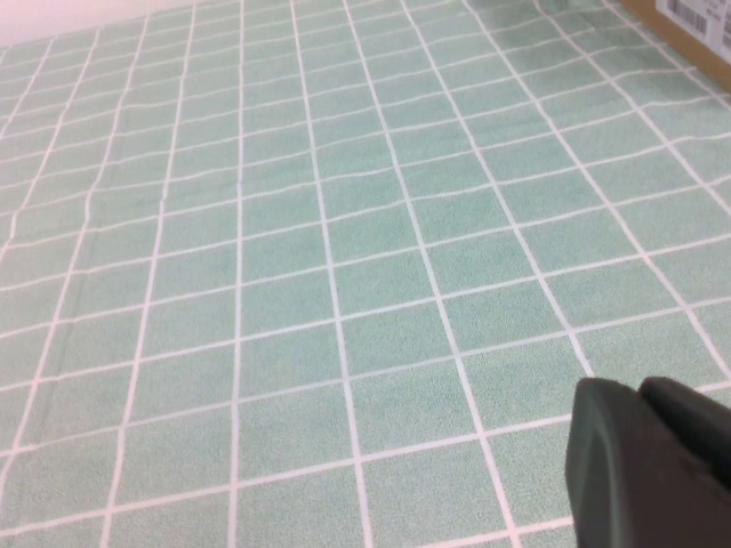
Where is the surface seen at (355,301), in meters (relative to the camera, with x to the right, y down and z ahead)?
(-0.003, 0.009, 0.343)

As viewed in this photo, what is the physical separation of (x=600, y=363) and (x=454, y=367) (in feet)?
0.197

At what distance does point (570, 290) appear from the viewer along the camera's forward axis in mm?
323

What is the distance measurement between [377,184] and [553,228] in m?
0.113

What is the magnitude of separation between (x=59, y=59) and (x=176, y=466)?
531 millimetres

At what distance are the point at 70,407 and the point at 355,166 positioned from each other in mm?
219

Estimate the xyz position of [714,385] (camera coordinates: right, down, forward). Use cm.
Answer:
(13.8, 4.0, 27.1)

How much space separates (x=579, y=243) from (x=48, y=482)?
0.878ft

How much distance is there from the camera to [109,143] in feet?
1.713

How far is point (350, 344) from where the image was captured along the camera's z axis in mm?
322

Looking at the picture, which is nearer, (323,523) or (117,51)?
(323,523)

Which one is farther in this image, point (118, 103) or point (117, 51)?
point (117, 51)

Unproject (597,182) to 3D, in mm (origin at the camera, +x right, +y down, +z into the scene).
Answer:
(130, -56, 380)

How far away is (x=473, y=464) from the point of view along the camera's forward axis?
0.264m

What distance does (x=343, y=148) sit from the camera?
45.6 cm

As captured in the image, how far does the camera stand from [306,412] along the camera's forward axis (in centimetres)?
29.7

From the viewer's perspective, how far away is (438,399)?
0.290 metres

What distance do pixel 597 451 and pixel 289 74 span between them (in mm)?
506

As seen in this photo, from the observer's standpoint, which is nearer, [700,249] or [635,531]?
[635,531]

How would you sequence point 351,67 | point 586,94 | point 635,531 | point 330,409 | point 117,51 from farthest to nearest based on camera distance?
point 117,51 > point 351,67 > point 586,94 > point 330,409 > point 635,531

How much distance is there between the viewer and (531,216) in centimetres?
36.8

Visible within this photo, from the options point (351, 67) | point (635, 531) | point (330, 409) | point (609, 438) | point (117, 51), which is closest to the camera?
point (635, 531)

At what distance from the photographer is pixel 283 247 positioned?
38.7cm
